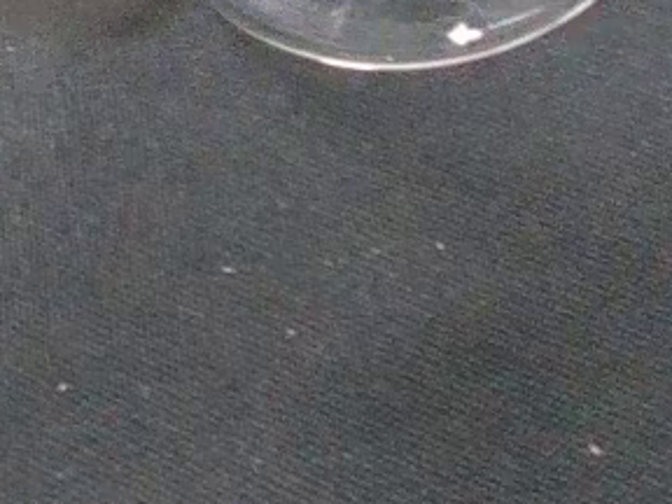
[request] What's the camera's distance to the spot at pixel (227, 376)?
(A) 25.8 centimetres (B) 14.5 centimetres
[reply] (B)
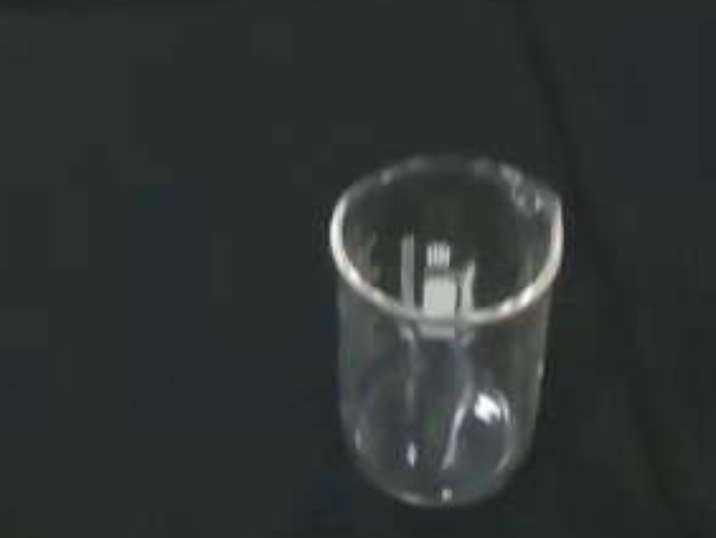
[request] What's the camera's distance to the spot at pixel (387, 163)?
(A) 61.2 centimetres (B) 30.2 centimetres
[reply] (A)
